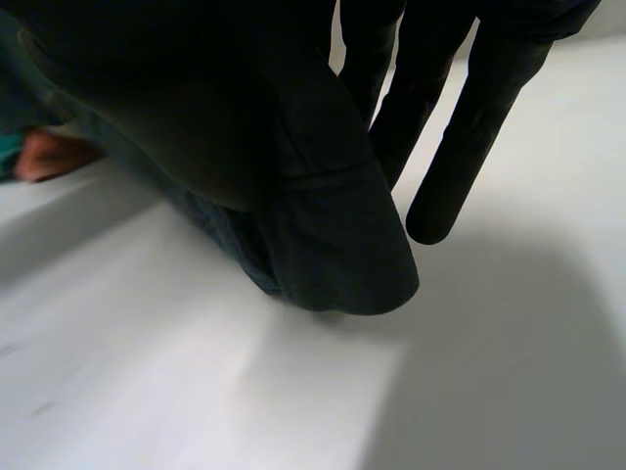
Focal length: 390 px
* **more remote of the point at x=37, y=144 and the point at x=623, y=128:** The point at x=37, y=144.
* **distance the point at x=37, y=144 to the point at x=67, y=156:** 0.030 m.
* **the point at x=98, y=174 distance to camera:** 0.409 m.
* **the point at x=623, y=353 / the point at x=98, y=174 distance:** 0.445 m.
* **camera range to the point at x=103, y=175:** 0.403 m.
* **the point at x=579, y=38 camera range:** 0.541 m.
